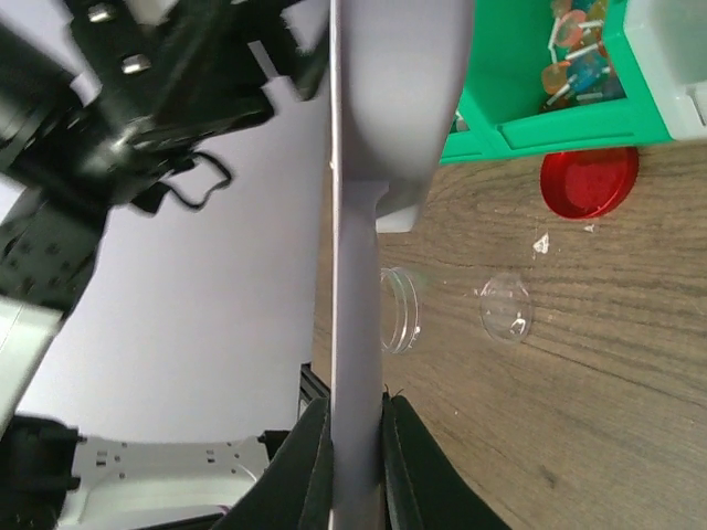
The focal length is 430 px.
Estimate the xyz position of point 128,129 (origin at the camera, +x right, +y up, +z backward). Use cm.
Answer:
(-9.0, 5.5, -17.3)

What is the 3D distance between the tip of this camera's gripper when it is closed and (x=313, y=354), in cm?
70.4

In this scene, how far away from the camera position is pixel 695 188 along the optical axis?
0.232 metres

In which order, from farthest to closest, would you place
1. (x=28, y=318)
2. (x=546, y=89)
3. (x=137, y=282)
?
(x=137, y=282)
(x=546, y=89)
(x=28, y=318)

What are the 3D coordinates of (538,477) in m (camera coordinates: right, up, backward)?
(0.141, -0.160, -0.321)

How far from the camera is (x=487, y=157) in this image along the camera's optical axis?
334 mm

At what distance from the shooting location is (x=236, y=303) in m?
0.787

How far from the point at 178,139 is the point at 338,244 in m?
0.157

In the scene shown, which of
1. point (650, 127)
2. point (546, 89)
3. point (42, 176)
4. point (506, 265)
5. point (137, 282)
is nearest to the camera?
point (650, 127)

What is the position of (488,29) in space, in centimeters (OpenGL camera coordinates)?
(9.5, 16.2, -29.4)

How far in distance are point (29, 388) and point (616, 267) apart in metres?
0.800

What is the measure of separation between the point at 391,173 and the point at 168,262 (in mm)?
713

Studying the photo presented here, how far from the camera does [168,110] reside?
0.178m

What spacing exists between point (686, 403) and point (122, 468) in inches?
18.00

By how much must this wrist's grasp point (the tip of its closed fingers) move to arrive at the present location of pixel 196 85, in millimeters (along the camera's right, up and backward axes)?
(-68, 112, -89)

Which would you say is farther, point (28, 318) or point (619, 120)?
point (28, 318)

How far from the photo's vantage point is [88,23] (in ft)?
0.543

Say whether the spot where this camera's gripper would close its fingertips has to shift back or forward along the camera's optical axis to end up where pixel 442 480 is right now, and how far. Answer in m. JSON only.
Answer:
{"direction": "back", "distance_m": 0.037}

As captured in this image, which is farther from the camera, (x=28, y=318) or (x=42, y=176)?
(x=28, y=318)

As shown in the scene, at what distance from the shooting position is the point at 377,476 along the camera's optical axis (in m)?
0.072

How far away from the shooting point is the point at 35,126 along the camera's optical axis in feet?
0.766

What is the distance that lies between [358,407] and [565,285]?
27.6 cm

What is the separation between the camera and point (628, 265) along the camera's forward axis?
265mm

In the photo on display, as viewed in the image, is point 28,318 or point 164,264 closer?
point 28,318

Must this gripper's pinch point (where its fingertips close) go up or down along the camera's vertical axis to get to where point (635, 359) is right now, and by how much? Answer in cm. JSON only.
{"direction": "down", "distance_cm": 2.3}

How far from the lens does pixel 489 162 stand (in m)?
0.380

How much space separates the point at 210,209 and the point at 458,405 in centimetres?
54.5
